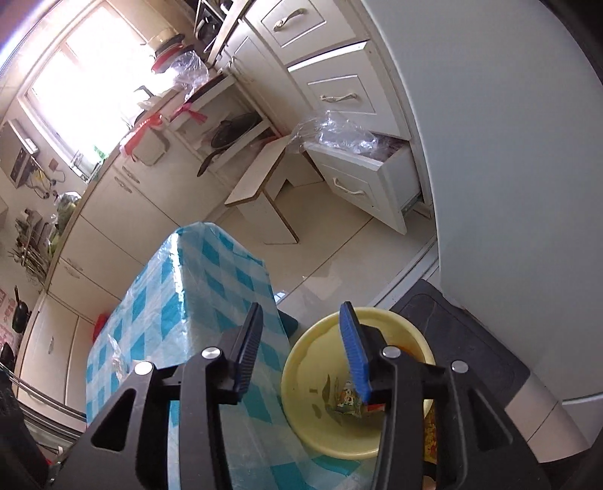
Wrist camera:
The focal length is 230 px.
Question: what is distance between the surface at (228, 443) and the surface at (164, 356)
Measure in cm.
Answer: About 13.5 centimetres, straight-line.

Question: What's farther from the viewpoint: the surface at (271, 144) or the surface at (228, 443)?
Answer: the surface at (271, 144)

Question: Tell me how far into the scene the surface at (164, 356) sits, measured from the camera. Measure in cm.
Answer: That's 21.2 centimetres.

